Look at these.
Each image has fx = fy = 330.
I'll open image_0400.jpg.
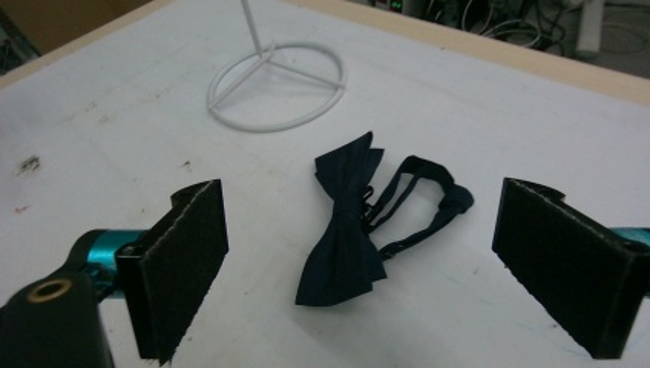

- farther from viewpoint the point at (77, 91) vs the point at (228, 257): the point at (77, 91)
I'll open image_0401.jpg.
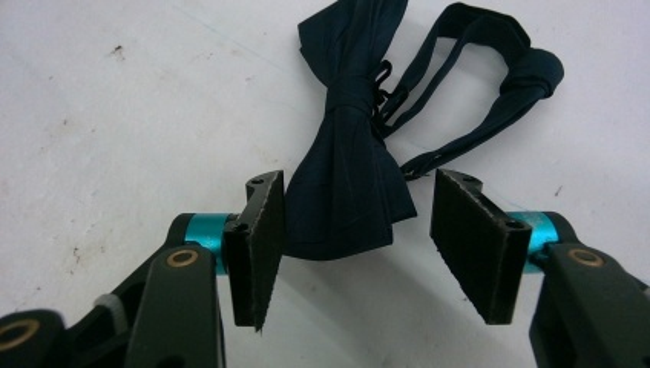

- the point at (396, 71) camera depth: 0.147 m
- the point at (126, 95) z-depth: 0.175 m
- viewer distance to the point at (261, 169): 0.144 m
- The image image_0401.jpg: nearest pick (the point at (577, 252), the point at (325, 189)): the point at (577, 252)
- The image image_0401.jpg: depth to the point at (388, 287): 0.119 m
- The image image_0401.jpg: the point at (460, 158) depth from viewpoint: 0.129 m
